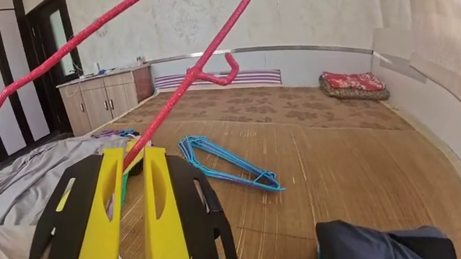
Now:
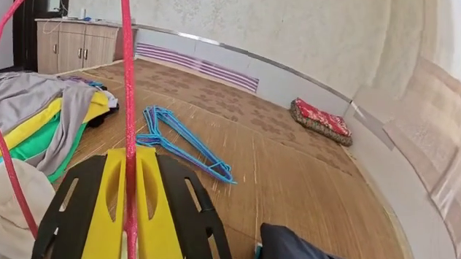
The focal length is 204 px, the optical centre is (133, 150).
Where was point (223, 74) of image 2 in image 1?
[245, 78]
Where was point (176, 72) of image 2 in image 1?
[200, 93]
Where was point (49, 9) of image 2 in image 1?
[66, 73]
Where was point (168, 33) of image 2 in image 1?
[180, 59]
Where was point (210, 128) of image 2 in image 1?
[247, 138]
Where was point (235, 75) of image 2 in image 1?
[257, 74]
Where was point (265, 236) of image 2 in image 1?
[320, 235]
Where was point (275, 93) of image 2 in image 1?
[300, 76]
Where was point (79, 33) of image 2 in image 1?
[99, 88]
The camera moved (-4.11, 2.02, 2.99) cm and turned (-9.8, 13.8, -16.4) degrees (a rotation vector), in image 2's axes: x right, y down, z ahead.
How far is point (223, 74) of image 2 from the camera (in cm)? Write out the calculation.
Match in image 1: (245, 78)
Lens distortion: too large to triangulate
Depth ≈ 197.6 cm
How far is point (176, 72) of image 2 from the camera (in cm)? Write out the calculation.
Match in image 1: (200, 93)
Lens distortion: small
With the camera's turn undone = (200, 93) rotated by (9.8, -13.8, 16.4) degrees = (169, 73)
Parallax in x = 169 - 176 = -7 px, too small to triangulate
Depth ≈ 199.6 cm
